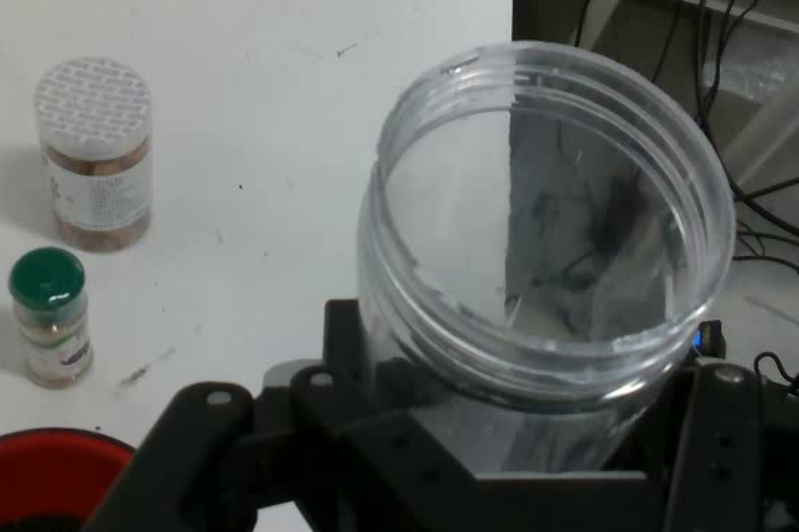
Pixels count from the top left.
The physical width of the jar located at (92, 102) comes out to 6 cm.
